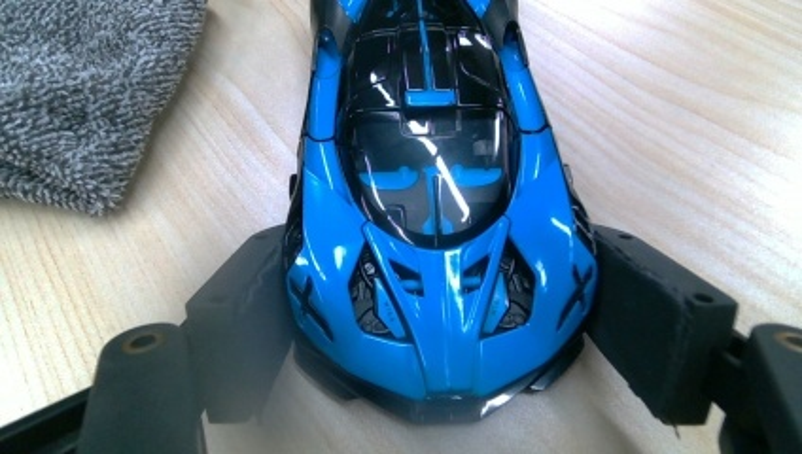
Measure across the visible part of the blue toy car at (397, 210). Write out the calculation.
True span ≈ 5.8 cm
Edge pixels: (290, 210), (583, 210)
Span in pixels = 583 − 290 = 293 px
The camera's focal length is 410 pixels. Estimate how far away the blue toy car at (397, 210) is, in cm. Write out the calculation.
Depth = focal length × true span ÷ span in pixels = 410 × 5.8 ÷ 293 = 8.1 cm
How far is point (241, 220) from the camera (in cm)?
11.9
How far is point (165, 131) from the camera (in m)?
0.14
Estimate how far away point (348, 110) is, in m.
0.09
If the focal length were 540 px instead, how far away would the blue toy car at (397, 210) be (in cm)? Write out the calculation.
Depth = focal length × true span ÷ span in pixels = 540 × 5.8 ÷ 293 = 10.7 cm
